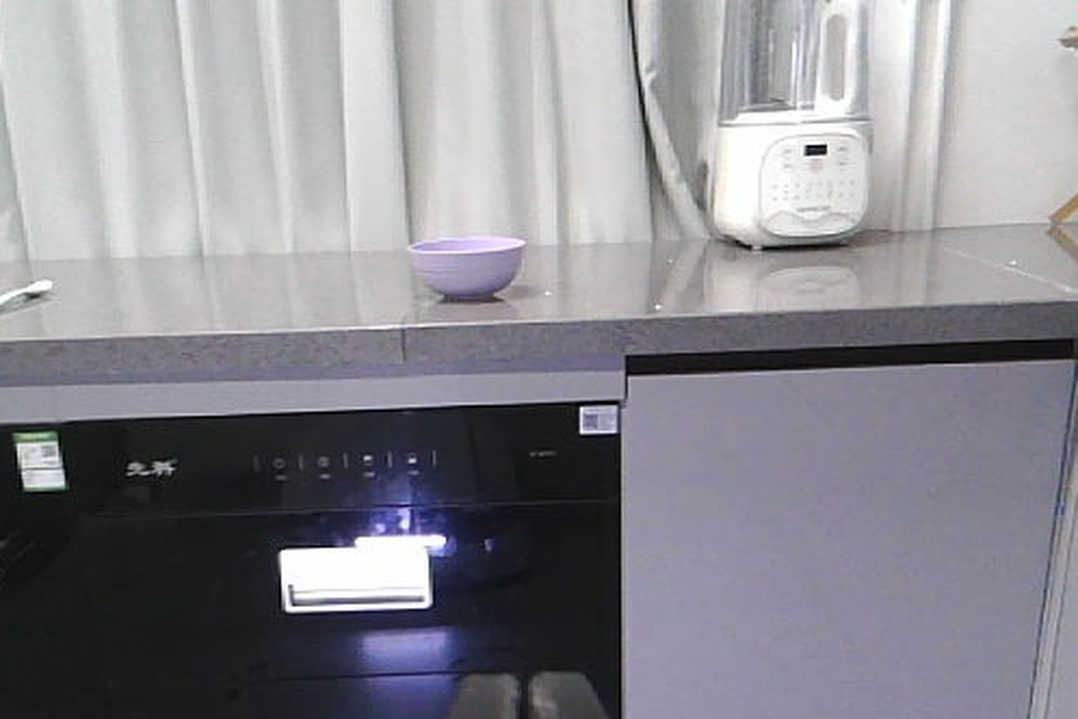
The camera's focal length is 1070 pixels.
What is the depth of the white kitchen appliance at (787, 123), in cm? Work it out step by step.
Actual size ≈ 19.4 cm
Edge pixels: (721, 123), (869, 123)
Apparent size = 869 − 721 = 148 px
Depth = focal length × actual size ÷ apparent size = 1070 × 19.4 ÷ 148 = 140.3 cm
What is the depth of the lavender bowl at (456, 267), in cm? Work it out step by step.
Actual size ≈ 11.4 cm
Edge pixels: (414, 267), (518, 267)
Apparent size = 518 − 414 = 104 px
Depth = focal length × actual size ÷ apparent size = 1070 × 11.4 ÷ 104 = 117.3 cm
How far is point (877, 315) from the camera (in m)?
1.076
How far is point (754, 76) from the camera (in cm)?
158.0
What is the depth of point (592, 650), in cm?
118.3
